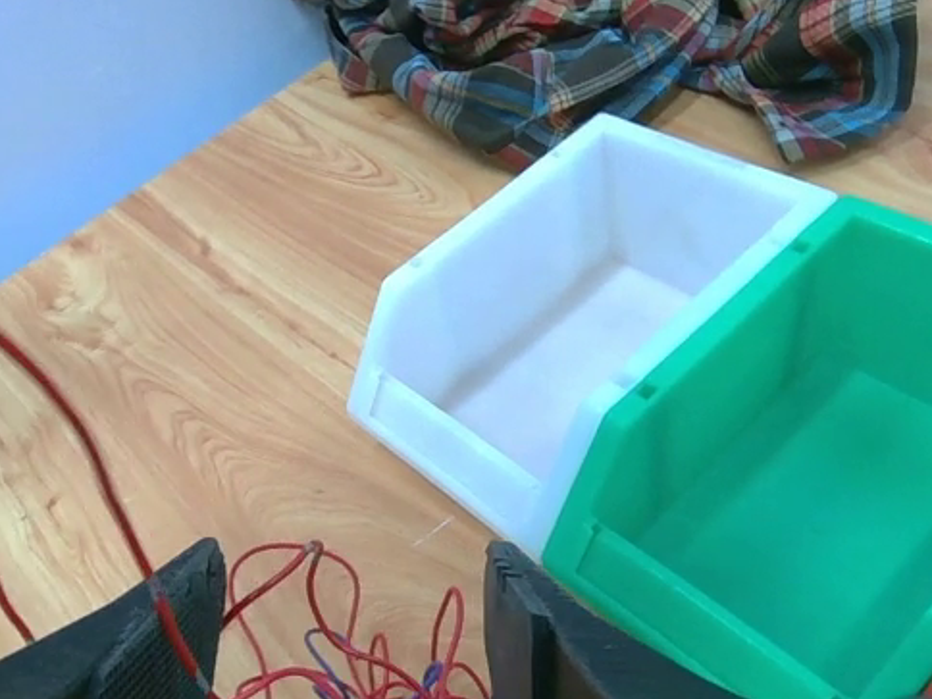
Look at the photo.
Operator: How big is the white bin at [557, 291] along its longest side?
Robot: Roughly 183 millimetres
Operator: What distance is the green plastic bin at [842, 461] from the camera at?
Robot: Roughly 337 millimetres
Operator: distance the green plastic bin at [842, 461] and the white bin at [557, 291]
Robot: Roughly 159 millimetres
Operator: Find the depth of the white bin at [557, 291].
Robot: Roughly 427 millimetres
